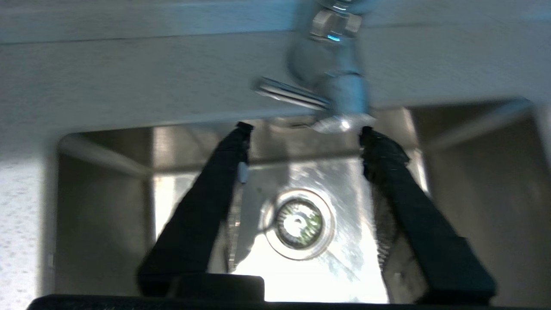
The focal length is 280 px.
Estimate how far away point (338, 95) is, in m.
0.193
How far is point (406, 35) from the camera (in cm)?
29.4
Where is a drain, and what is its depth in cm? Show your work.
Location: (299, 222)
Opposite edges: (291, 190), (307, 258)
Size in the image = √((307 − 291)² + (258 − 190)²) = 70 px
True size ≈ 11.3 cm
Distance from the camera = focal length × true size ÷ size in the image = 280 × 11.3 ÷ 70 = 45.2 cm
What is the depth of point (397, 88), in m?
0.287
